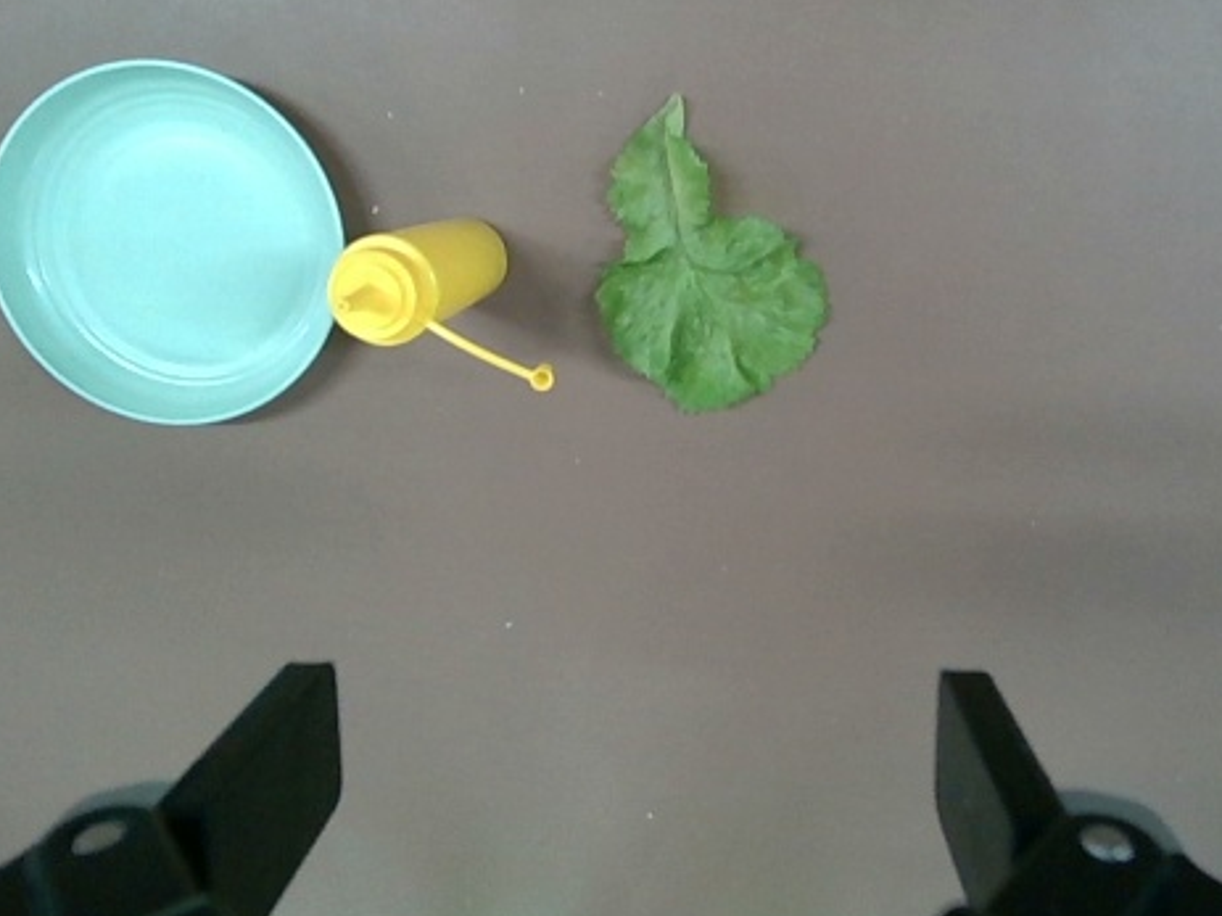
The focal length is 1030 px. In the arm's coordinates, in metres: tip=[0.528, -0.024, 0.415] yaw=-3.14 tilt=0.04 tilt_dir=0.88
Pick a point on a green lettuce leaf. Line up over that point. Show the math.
Green lettuce leaf: pixel (711, 275)
Where the gripper would land: (707, 320)
Gap right in the picture ≈ 0.003 m
Gap up in the picture ≈ 0.025 m
Picture right, in the arm's axes = (cos(yaw), sin(yaw)) = (cos(-3.14), sin(-3.14)) = (-1.000, -0.002)
Picture up, in the arm's axes = (-sin(yaw), cos(yaw)) = (0.002, -1.000)
Move = gap right · picture right + gap up · picture up = 0.003 · (-1.000, -0.002) + 0.025 · (0.002, -1.000) = (-0.003, -0.025) m
Target = tip + move = (0.528, -0.024) + (-0.003, -0.025) = (0.525, -0.049) m
Distance to move = √((-0.003)² + (-0.025)²) = 0.025 m
Lined up to begin with (within 0.02 m)? 0.025 ≥ 0.02, so no
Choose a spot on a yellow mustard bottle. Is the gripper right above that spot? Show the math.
Yellow mustard bottle: pixel (413, 281)
Where the gripper would land: (707, 320)
Gap right in the picture ≈ -0.119 m
Gap up in the picture ≈ 0.038 m
Picture right, in the arm's axes = (cos(yaw), sin(yaw)) = (cos(-3.14), sin(-3.14)) = (-1.000, -0.002)
Picture up, in the arm's axes = (-sin(yaw), cos(yaw)) = (0.002, -1.000)
Move = gap right · picture right + gap up · picture up = -0.119 · (-1.000, -0.002) + 0.038 · (0.002, -1.000) = (0.119, -0.038) m
Target = tip + move = (0.528, -0.024) + (0.119, -0.038) = (0.647, -0.062) m
Distance to move = √(0.119² + (-0.038)²) = 0.125 m
Lined up (within 0.02 m)? 0.125 ≥ 0.02, so no
